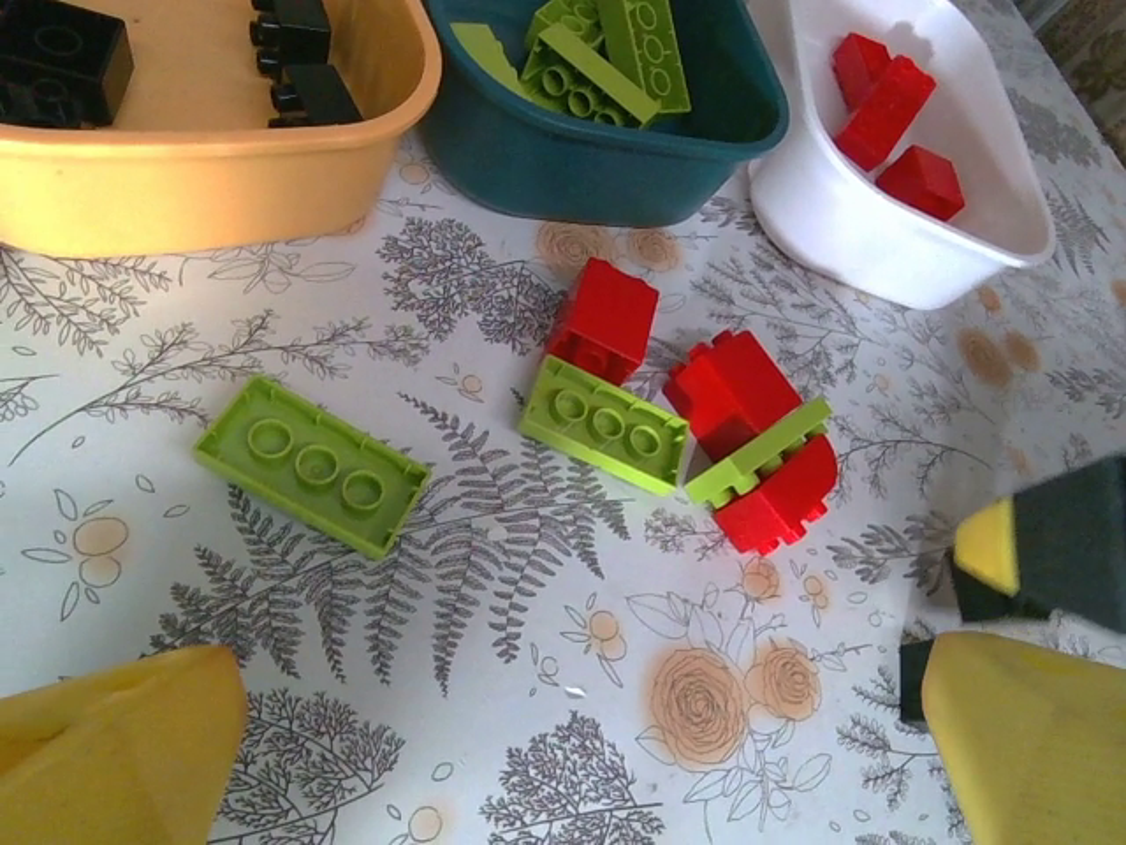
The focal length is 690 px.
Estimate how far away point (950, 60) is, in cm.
45.4
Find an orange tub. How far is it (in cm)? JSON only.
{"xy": [189, 175], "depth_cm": 19.1}
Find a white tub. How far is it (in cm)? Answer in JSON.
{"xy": [818, 206], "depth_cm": 32.8}
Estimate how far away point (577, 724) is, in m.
0.219
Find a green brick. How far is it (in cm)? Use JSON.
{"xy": [581, 414], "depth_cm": 25.7}
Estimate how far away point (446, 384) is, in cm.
25.4
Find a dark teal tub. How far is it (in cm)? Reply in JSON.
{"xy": [521, 159], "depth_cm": 26.3}
